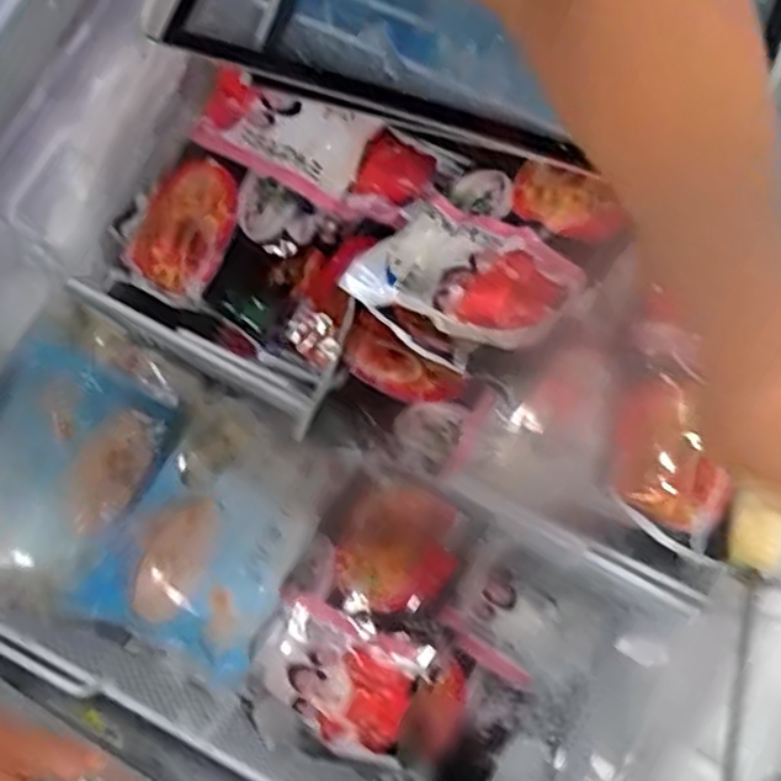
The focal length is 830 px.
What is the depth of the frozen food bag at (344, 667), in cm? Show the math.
Edges: (261, 641), (408, 708)
True size ≈ 13.4 cm
Apparent size = √((408 - 261)² + (708 - 641)²) = 162 px
Distance from the camera = focal length · true size / apparent size = 830 · 13.4 / 162 = 68.7 cm
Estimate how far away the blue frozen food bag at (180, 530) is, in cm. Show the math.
Edges: (257, 420), (147, 642)
True size ≈ 21.0 cm
Apparent size = √((257 - 147)² + (642 - 420)²) = 248 px
Distance from the camera = focal length · true size / apparent size = 830 · 21.0 / 248 = 70.3 cm
